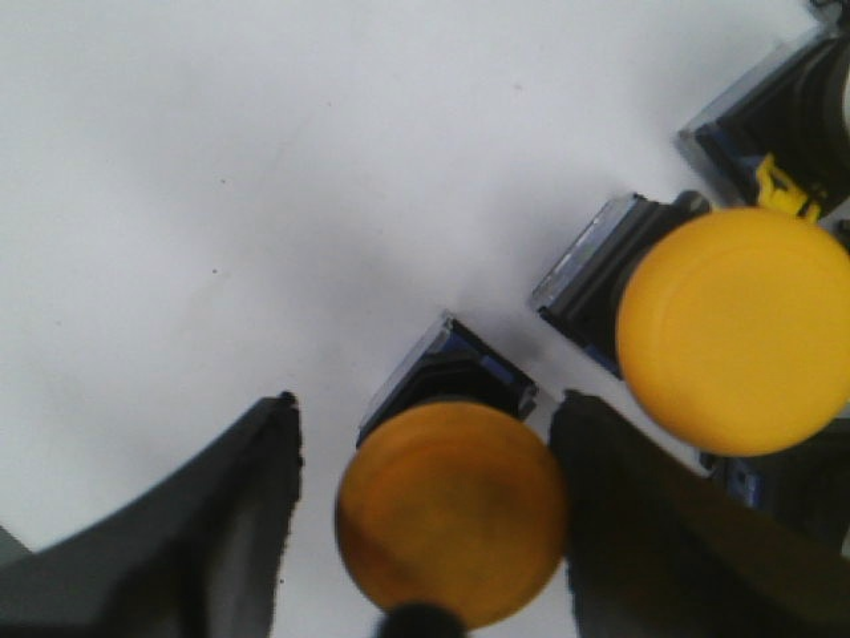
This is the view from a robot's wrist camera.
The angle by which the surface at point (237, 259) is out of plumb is 90 deg.
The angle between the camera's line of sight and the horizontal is 81 deg.
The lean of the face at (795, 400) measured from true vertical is 88 deg.
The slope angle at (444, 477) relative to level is 0 deg.
